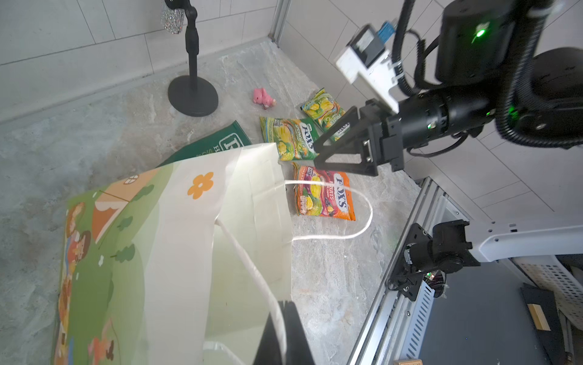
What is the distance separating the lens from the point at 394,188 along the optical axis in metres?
0.645

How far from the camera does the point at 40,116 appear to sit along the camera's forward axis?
38.0 cm

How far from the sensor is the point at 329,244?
483mm

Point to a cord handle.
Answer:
(249, 262)

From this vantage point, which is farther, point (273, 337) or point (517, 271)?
point (517, 271)

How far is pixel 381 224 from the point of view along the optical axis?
0.564m

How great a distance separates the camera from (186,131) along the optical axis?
0.471 m

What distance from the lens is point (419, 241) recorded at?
0.540 m

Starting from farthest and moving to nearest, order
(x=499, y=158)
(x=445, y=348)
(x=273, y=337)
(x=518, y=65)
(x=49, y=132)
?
(x=499, y=158), (x=445, y=348), (x=49, y=132), (x=518, y=65), (x=273, y=337)

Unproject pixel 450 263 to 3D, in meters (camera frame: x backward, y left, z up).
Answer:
(-0.422, -0.351, -0.135)

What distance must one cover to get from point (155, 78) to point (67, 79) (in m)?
0.158

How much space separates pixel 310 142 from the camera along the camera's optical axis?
58.3 cm

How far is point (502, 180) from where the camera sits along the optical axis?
579mm

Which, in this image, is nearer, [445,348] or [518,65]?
[518,65]

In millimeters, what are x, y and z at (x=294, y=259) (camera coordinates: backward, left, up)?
(-434, -26, -130)

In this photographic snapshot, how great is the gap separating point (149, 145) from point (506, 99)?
55.6 cm

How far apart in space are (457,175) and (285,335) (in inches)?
31.58

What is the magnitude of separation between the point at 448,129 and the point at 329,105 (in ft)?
1.453
